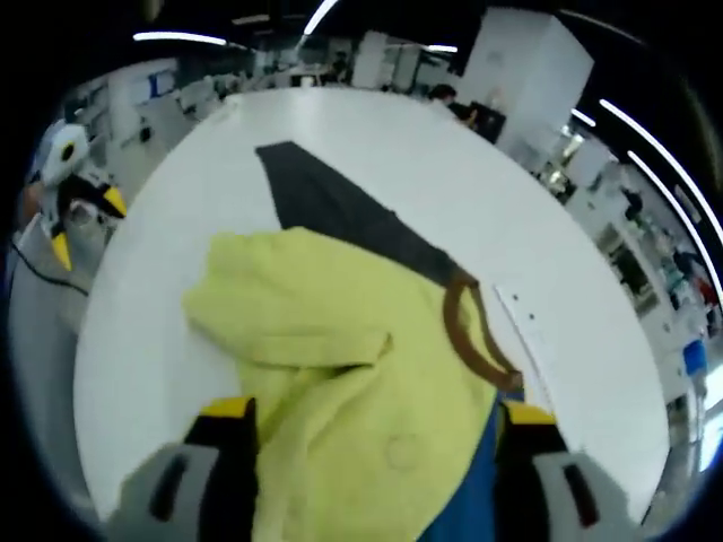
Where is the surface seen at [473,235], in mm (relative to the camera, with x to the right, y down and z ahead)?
(157, -88, 340)

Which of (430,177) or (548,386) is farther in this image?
(430,177)

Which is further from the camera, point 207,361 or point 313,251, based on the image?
point 313,251

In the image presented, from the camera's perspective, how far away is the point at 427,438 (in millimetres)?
165

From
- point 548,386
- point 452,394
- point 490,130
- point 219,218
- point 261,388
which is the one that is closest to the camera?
point 261,388

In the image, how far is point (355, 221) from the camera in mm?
298

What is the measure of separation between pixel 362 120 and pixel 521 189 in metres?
0.534

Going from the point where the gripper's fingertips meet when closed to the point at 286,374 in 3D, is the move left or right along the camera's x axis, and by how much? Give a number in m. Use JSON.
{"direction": "left", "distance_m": 0.082}

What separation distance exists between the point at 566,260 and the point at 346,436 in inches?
20.92

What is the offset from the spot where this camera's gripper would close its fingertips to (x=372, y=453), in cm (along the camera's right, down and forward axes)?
(-1.2, 6.9, 2.5)

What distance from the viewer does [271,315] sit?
0.666 ft

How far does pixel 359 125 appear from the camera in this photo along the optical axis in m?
0.565

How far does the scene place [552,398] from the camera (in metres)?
0.205

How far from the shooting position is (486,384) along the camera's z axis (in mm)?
200

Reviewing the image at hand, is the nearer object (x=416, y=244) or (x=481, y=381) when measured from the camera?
(x=481, y=381)

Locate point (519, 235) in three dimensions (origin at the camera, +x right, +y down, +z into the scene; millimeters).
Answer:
(278, -108, 383)

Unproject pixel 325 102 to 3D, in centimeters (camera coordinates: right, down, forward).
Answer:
(-19.6, -78.7, 73.6)

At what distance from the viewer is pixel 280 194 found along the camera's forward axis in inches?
12.13

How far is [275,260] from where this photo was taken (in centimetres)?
23.8

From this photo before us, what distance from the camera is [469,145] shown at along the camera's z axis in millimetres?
694

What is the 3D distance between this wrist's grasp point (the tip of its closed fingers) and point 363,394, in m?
0.063

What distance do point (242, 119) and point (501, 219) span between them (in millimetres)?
803

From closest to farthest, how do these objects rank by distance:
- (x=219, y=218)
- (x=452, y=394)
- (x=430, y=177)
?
(x=452, y=394) < (x=219, y=218) < (x=430, y=177)

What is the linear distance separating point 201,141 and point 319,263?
1.865ft

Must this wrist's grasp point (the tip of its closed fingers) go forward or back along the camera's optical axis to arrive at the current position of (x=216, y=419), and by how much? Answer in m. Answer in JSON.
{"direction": "back", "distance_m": 0.058}

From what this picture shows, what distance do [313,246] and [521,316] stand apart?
27.3 cm

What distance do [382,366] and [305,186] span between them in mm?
284
